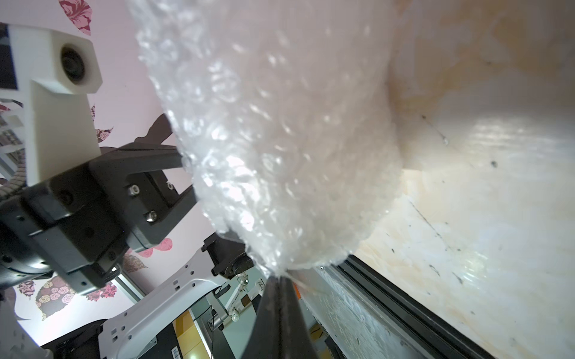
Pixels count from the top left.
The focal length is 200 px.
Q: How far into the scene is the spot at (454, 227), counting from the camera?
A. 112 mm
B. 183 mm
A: A
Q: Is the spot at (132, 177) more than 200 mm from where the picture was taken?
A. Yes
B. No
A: B
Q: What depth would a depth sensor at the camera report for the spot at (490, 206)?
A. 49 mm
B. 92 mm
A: B
